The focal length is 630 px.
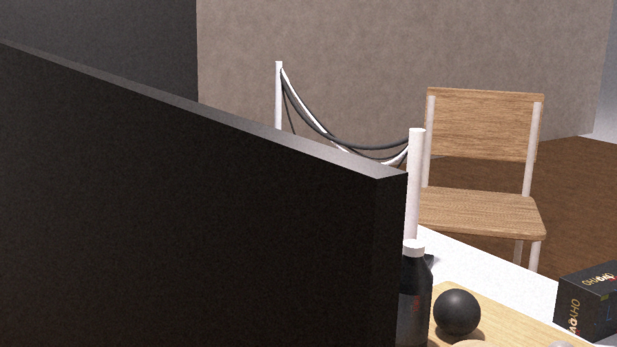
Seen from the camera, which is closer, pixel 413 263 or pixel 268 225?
pixel 268 225

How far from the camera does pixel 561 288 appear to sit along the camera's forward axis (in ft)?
3.01

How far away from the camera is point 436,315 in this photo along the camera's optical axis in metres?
0.88

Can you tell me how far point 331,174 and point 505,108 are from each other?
7.038ft

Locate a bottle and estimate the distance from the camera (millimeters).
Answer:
(414,297), 816 millimeters

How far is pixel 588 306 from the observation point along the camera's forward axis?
88.4 centimetres

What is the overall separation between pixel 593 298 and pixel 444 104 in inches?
60.91

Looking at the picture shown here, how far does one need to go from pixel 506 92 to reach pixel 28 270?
1853 millimetres

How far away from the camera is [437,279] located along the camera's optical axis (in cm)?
106.8

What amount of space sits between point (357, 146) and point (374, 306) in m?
0.77

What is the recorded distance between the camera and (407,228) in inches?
41.43

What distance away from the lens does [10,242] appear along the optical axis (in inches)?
37.75

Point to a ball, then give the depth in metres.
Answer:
[456, 312], 0.858 metres

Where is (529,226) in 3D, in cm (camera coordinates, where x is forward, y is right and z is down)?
(206.9, 72.8, 17.6)

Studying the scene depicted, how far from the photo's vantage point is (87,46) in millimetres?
1786

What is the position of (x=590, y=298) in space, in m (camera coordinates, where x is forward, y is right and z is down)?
(0.879, 0.395, 0.175)

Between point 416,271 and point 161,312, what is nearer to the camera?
point 161,312

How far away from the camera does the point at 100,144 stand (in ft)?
1.85

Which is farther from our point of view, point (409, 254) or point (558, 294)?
point (558, 294)

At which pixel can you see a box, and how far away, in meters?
[588, 302], 0.883 meters
